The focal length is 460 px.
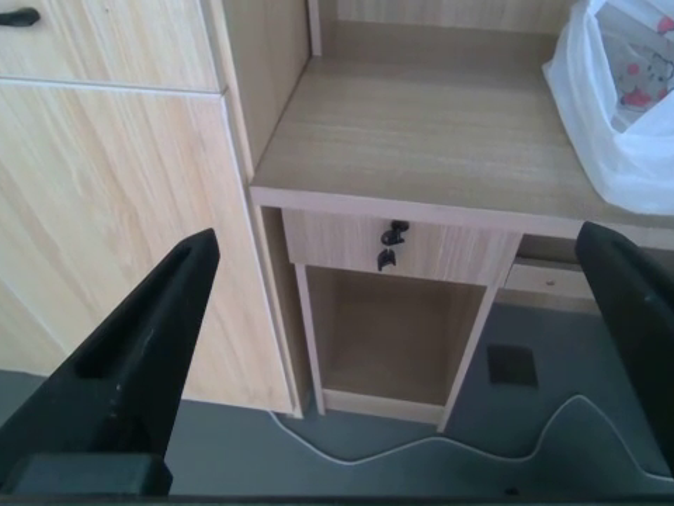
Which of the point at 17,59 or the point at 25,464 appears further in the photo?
the point at 17,59

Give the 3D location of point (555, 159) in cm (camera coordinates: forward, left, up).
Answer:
(51.0, -24.7, 10.5)

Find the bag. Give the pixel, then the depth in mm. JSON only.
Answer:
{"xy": [669, 99], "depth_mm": 397}

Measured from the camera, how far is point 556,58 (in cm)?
55.2

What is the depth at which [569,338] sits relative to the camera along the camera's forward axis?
103.4 cm

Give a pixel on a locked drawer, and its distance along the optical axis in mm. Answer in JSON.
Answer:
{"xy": [395, 246], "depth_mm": 527}

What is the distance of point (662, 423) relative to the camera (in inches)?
3.52

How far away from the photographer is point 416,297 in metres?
0.99

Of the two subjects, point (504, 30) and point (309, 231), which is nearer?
point (309, 231)

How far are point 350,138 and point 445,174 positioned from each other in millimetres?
120

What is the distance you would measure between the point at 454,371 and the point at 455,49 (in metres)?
0.51

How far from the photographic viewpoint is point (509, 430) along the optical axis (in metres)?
0.91

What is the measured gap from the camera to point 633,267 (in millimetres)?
105

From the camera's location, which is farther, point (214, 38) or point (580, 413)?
point (580, 413)

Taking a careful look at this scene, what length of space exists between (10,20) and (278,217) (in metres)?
0.31

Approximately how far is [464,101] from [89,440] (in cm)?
59.4

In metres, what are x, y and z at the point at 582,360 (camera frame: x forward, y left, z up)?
(1.000, -0.549, -0.241)

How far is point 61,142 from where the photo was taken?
471 mm

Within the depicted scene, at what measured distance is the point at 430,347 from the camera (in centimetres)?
91.9
